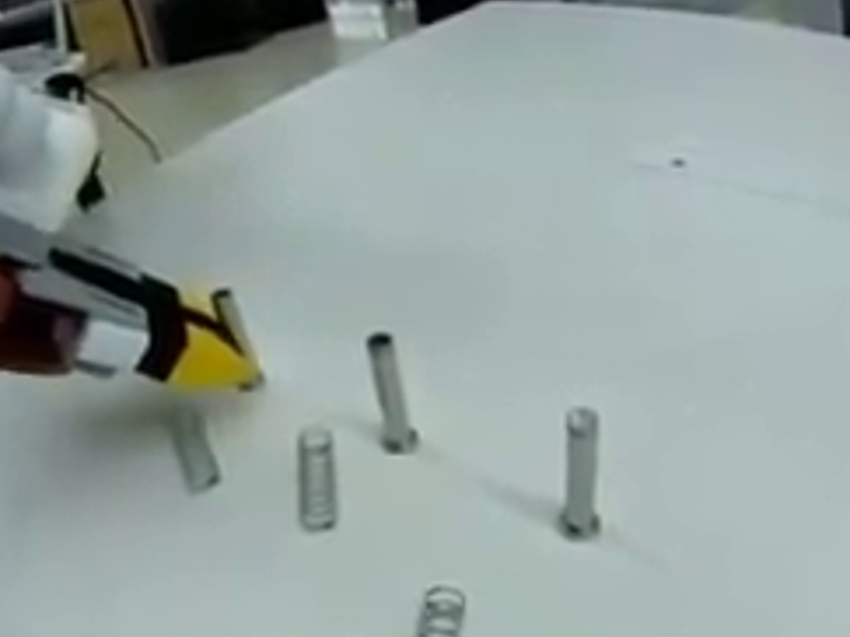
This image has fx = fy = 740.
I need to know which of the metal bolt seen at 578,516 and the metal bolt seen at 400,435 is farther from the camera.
The more distant is the metal bolt seen at 400,435.
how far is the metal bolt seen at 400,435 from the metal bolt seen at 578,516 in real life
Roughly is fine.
Around 0.09 metres, point to point.
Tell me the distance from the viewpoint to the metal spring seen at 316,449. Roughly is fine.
0.35 metres.
